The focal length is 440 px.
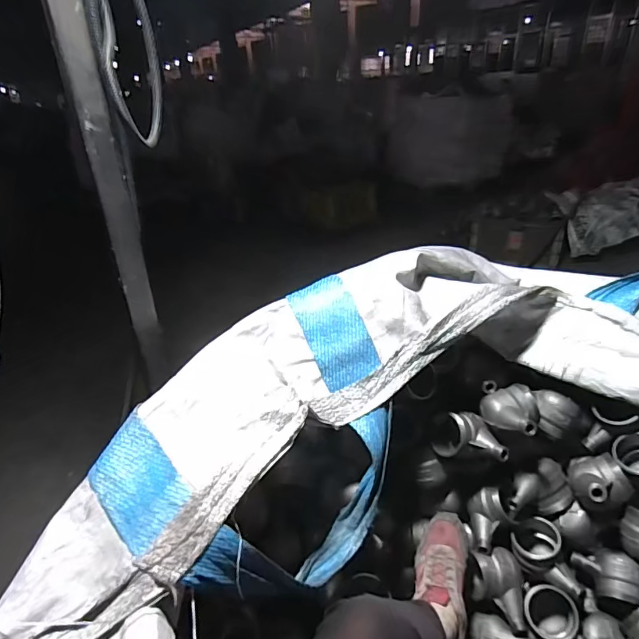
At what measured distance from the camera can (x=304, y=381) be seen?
690mm

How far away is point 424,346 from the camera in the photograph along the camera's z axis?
2.277ft

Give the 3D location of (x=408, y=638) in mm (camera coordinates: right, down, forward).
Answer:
(84, 304, 417)

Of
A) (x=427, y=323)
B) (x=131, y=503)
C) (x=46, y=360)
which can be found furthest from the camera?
(x=46, y=360)

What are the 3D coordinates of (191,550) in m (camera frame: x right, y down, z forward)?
(-0.148, 0.268, 0.508)

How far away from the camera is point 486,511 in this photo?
79.8 centimetres

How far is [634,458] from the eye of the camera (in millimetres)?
764

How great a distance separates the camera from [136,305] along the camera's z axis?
777 mm

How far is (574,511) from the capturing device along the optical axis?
2.535ft

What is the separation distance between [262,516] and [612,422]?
623 millimetres

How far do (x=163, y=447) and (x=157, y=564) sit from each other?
0.459ft

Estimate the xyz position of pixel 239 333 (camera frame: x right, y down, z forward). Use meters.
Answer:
(-0.126, 0.022, 0.690)

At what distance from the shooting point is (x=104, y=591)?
1.646ft

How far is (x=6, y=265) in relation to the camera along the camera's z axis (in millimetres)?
1436

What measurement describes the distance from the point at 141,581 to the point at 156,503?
0.083 m

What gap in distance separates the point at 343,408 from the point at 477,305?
28.0 cm

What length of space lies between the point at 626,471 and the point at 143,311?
0.869 metres

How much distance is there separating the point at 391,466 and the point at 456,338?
0.265 metres

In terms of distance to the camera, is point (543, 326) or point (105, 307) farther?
point (105, 307)

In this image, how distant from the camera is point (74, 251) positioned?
1603mm

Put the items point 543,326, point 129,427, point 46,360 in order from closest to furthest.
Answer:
point 129,427 < point 543,326 < point 46,360

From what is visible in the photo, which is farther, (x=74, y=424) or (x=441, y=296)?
(x=74, y=424)

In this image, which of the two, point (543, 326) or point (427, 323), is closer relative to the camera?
point (427, 323)
